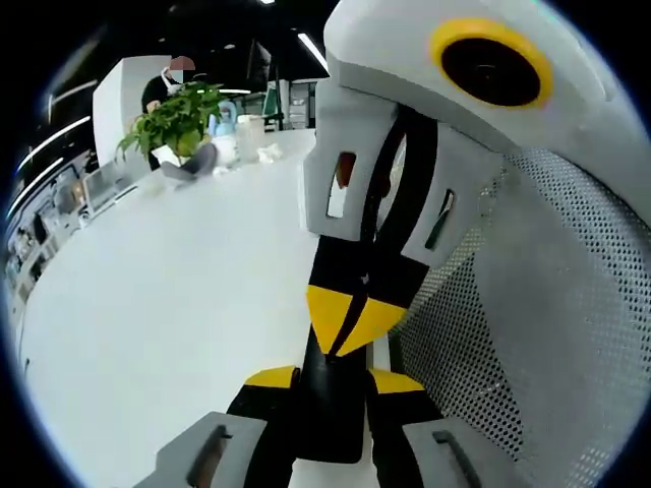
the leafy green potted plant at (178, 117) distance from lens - 34.3cm
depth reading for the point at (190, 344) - 13.2cm
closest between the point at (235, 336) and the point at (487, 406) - the point at (487, 406)
